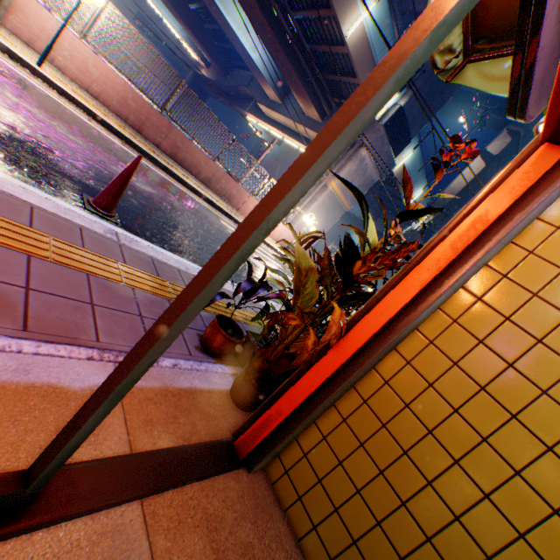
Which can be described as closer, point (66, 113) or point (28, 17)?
point (66, 113)

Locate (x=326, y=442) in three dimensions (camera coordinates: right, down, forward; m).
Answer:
(0.28, 0.97, 1.67)

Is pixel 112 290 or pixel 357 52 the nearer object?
pixel 112 290

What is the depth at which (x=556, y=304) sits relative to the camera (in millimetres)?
1318

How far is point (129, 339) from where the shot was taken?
1833 millimetres

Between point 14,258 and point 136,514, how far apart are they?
1.56 meters

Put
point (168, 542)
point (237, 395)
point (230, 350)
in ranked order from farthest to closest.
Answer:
point (230, 350)
point (237, 395)
point (168, 542)

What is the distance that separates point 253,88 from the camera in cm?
2570

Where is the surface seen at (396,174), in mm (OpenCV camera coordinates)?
(8956, -8084, 21469)

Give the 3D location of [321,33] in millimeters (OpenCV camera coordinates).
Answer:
(2141, -12687, 14422)

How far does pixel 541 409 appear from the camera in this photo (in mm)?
1231

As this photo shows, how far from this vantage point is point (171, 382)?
181 centimetres

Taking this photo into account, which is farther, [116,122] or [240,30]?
[240,30]

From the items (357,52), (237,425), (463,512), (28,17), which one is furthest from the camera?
(357,52)

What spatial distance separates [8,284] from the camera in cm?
150

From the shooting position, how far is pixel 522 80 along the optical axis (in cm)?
123

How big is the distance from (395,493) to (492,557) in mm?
400

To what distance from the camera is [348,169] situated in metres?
17.6

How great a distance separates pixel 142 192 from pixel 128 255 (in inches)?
128

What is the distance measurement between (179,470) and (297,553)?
2.64 feet

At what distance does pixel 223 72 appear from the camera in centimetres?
2880

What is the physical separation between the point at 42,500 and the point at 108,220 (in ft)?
10.3

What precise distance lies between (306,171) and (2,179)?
2725 millimetres
